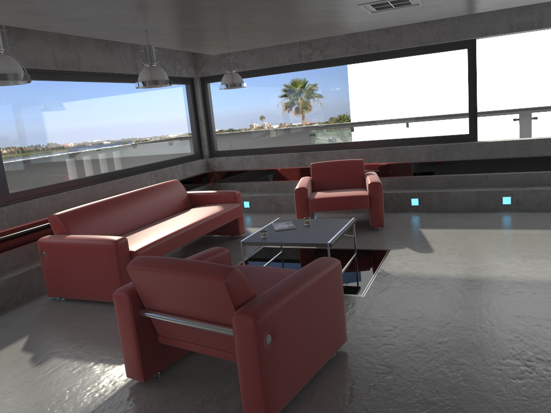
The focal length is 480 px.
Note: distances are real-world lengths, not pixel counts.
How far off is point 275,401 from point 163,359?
3.28ft

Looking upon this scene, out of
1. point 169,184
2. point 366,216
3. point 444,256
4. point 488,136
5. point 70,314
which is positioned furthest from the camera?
point 488,136

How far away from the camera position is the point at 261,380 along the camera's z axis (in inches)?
99.6

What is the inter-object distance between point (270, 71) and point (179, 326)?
6.15 metres

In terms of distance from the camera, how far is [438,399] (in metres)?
2.71

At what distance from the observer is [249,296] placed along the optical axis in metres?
2.70

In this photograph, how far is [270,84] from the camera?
839cm

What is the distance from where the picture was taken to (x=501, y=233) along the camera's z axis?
18.9ft

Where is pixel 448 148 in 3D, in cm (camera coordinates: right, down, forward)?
(265, -89, 730)

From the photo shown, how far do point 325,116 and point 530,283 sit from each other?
4.73 metres

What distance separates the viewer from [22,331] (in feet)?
13.9

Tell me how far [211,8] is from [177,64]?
414 centimetres

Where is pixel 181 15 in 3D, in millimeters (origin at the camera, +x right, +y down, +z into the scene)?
(-867, -1756, 4379)

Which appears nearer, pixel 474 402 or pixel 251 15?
pixel 474 402

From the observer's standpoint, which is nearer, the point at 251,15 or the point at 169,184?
the point at 251,15

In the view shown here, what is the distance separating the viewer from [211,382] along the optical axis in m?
3.12

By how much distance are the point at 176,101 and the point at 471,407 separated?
23.2 ft

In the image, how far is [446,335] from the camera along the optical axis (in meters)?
3.43

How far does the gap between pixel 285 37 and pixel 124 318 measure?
4.53 m

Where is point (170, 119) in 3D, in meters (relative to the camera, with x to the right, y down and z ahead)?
(-1.81, -1.49, 8.20)

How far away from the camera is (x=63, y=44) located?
593 centimetres

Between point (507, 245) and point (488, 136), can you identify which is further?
point (488, 136)

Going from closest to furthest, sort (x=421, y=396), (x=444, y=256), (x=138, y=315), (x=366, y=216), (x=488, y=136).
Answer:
(x=421, y=396) → (x=138, y=315) → (x=444, y=256) → (x=366, y=216) → (x=488, y=136)
